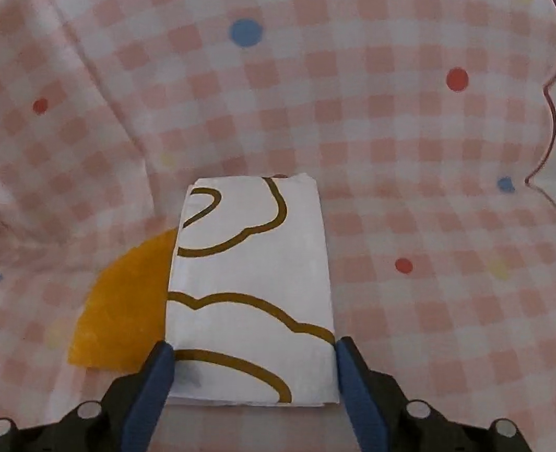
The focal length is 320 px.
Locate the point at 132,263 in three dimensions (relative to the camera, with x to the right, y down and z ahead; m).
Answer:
(-0.074, 0.018, 0.152)

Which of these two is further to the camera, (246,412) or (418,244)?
(418,244)

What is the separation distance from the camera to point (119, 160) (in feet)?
0.606

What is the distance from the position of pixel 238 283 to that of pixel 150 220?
99mm

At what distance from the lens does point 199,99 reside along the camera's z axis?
0.520 feet

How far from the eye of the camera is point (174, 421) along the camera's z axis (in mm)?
97

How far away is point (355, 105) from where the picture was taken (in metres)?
0.163

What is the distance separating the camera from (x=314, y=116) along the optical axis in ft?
0.552

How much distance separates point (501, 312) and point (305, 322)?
3.79 inches

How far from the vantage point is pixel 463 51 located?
5.29 inches

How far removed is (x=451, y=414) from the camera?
93 millimetres

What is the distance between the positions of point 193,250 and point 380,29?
14.1cm

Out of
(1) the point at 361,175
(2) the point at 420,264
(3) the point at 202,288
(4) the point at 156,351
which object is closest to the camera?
(4) the point at 156,351

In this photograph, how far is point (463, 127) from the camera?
0.541ft

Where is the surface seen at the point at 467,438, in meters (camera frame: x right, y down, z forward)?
(0.053, 0.053, 0.061)

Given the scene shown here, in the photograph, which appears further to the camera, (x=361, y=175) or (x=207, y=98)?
(x=361, y=175)

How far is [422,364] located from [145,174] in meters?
0.187

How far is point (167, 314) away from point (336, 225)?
0.315 feet

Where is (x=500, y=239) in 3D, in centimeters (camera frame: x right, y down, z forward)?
(12.7, 0.3, 15.1)

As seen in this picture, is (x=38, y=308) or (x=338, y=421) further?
(x=38, y=308)

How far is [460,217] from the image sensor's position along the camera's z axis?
166 mm

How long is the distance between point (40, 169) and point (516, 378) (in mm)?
285

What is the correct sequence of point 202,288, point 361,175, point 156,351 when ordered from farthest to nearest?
point 361,175
point 202,288
point 156,351
